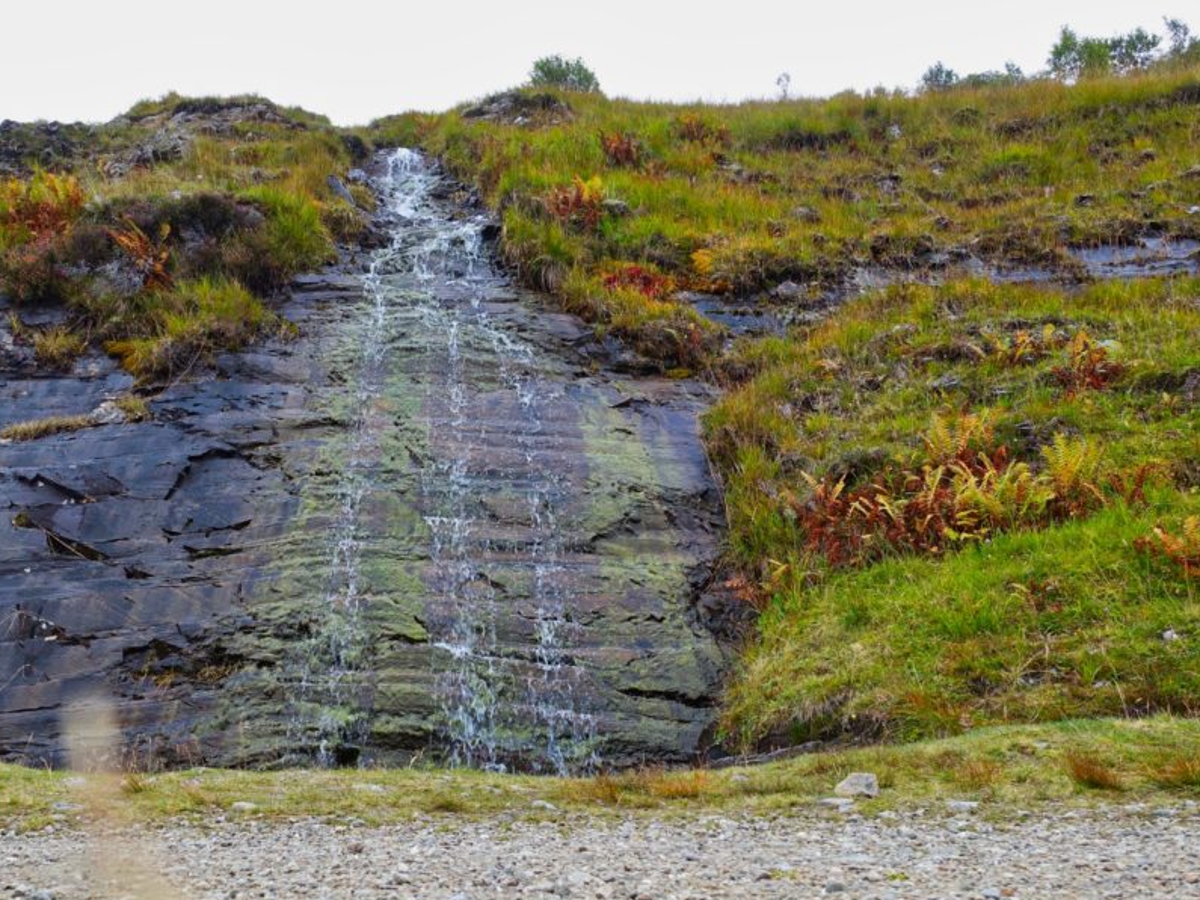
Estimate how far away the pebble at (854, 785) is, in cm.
602.7
